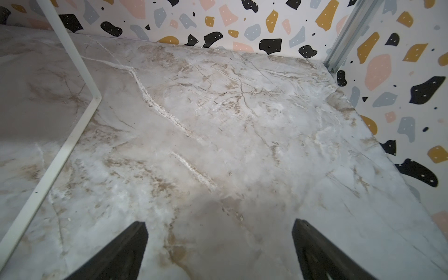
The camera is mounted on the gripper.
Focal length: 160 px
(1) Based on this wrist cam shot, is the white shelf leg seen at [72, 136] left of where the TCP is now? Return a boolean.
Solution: true
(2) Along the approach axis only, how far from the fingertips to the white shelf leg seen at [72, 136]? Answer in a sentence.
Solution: Moving straight along its axis, the tool tip reaches the level of the white shelf leg seen at [72, 136] after 10.8 centimetres.
